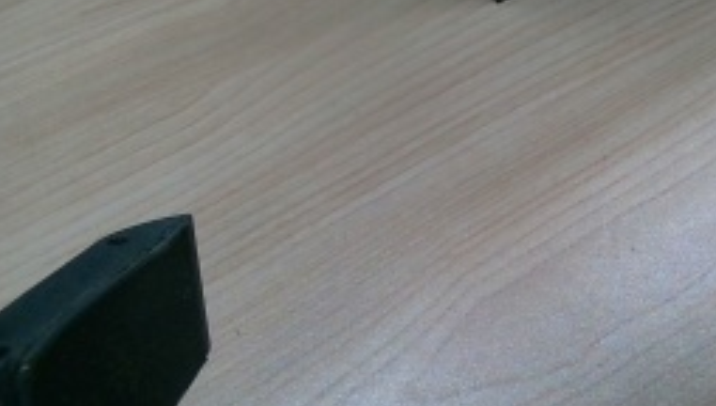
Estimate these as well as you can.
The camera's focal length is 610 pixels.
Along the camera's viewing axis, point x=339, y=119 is 19.3 centimetres out.
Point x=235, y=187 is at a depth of 18.7 centimetres.
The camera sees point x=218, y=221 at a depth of 18.0 centimetres.
